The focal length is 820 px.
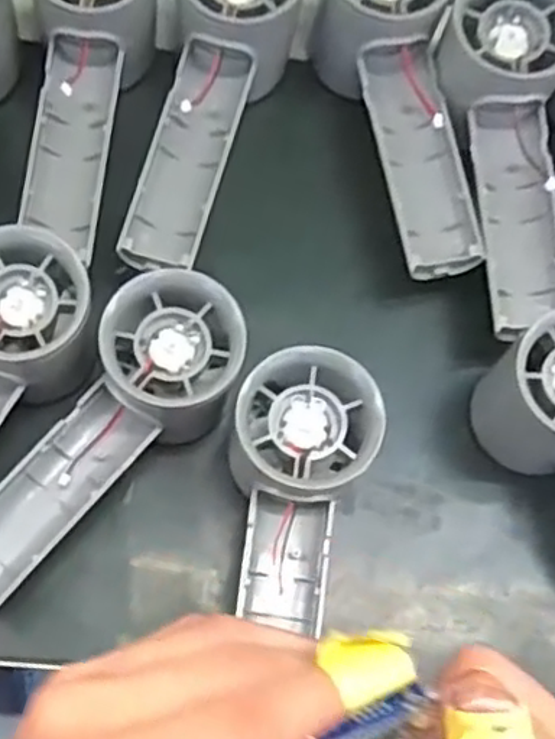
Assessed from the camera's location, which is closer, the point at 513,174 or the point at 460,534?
the point at 460,534

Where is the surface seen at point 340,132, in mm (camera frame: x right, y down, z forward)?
(29, -114, 447)

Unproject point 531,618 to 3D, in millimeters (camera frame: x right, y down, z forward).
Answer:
(110, 110, 359)

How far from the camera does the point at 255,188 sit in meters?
0.431

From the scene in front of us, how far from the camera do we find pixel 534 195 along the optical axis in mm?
407

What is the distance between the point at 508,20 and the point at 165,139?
157 mm

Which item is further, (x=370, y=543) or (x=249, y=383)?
(x=370, y=543)

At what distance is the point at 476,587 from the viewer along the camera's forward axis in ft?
1.181

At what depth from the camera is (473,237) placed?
391 mm

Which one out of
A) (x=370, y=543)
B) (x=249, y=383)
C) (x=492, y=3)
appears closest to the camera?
(x=249, y=383)

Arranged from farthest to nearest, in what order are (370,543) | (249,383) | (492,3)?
(492,3) → (370,543) → (249,383)

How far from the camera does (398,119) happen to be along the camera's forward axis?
1.347 feet

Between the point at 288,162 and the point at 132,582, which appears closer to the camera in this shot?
the point at 132,582

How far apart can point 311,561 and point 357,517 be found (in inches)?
1.64

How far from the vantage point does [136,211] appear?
37.6 cm

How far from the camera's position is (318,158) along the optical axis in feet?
1.450

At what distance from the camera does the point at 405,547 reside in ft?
1.188

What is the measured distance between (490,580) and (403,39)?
0.243 metres

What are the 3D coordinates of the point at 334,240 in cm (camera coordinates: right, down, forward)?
(2.6, -6.0, 43.1)

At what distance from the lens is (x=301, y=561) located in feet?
1.085

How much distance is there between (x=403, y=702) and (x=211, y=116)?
29.1 centimetres

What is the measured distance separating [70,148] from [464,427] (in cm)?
22.2

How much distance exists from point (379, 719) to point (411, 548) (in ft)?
0.562
